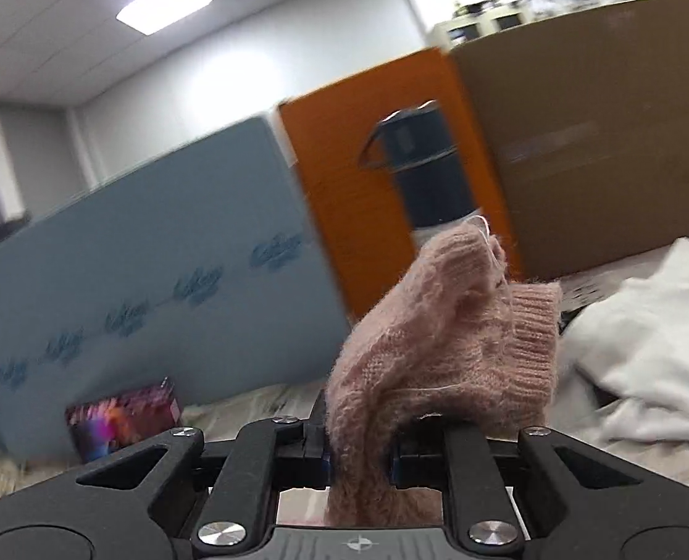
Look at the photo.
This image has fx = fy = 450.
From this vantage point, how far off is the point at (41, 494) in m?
0.057
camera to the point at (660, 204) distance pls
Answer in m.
0.423
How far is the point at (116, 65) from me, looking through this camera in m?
3.397
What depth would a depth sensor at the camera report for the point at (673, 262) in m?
0.312
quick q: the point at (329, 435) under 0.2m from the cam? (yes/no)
Yes
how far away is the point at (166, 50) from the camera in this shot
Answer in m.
3.623
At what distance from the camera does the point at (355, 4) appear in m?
3.539
